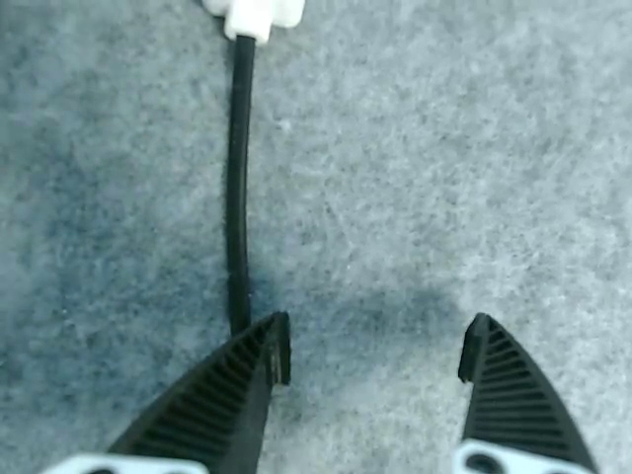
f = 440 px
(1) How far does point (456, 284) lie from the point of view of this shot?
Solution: In camera coordinates, point (456, 284) has a depth of 5.1 inches.
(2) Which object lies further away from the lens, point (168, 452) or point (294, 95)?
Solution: Measured from the camera, the farther of point (168, 452) and point (294, 95) is point (294, 95).
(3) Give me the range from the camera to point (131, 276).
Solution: The camera sees point (131, 276) at a depth of 4.7 inches.
